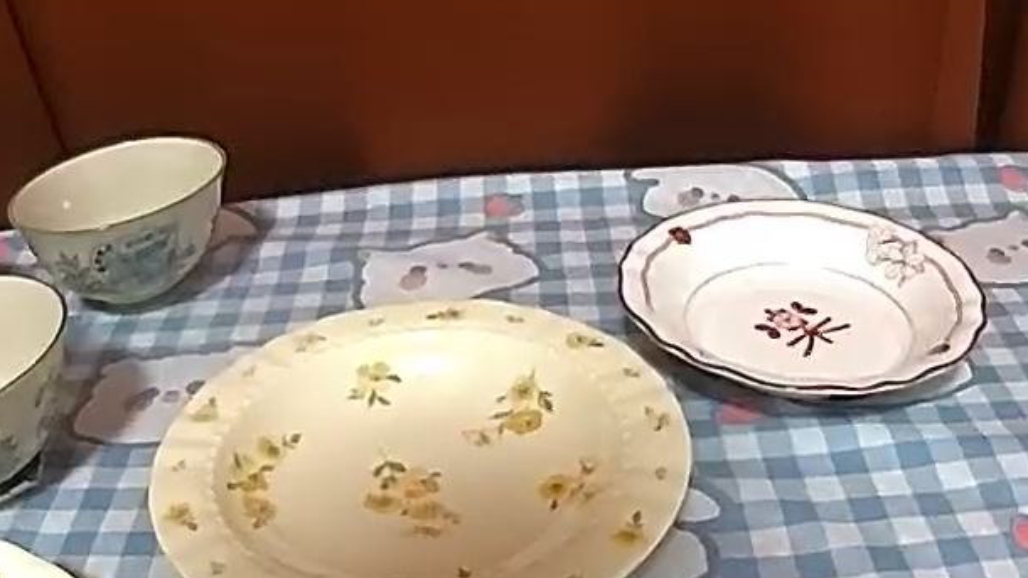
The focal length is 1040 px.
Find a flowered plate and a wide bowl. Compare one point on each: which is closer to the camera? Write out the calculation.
Flowered plate: at (408, 476), depth ≈ 42.4 cm
Wide bowl: at (118, 255), depth ≈ 50.9 cm
Compare the depths: 42.4 < 50.9
Closer: flowered plate
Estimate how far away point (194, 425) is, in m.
0.417
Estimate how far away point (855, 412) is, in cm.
45.1
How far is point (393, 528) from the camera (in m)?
0.397
